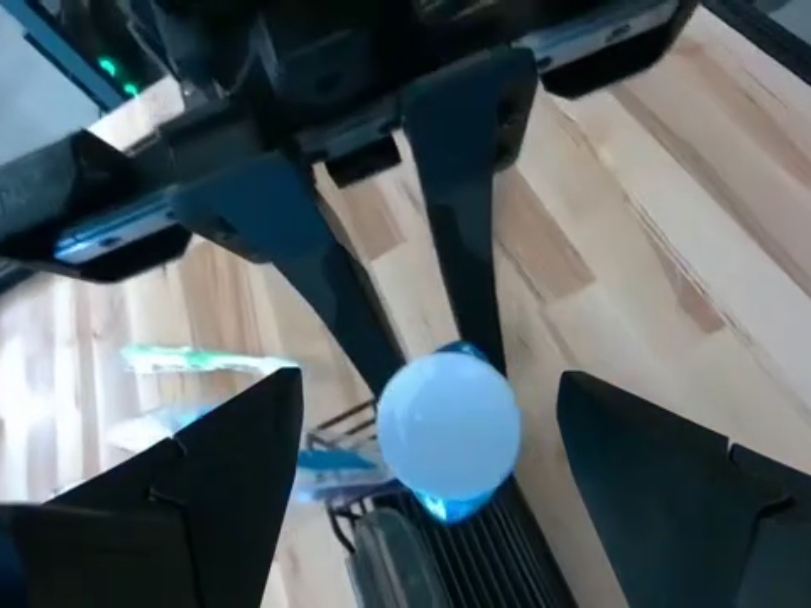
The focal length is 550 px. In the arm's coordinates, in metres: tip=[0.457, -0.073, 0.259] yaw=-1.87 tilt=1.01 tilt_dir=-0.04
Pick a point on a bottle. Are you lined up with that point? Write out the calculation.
Bottle: pixel (450, 426)
Where the gripper would land, going straight down: (569, 580)
Error right in the picture ≈ 0.009 m, after correcting for the viewing angle (in raw pixels, the point is left of the landing spot)
Error up in the picture ≈ -0.014 m, after correcting for the viewing angle (in raw pixels, the point is above the landing spot)
Picture right, in the arm's axes = (cos(yaw), sin(yaw)) = (cos(-1.87), sin(-1.87)) = (-0.295, -0.956)
Picture up, in the arm's axes = (-sin(yaw), cos(yaw)) = (0.956, -0.295)
Move = error right × picture right + error up × picture up = 0.009 × (-0.295, -0.956) + (-0.014) × (0.956, -0.295) = (-0.016, -0.004) m
New position = tip + move = (0.457, -0.073) + (-0.016, -0.004) = (0.441, -0.077) m
Distance to move = √((-0.016)² + (-0.004)²) = 0.016 m
Lined up (within 0.02 m)? 0.016 < 0.02, so yes
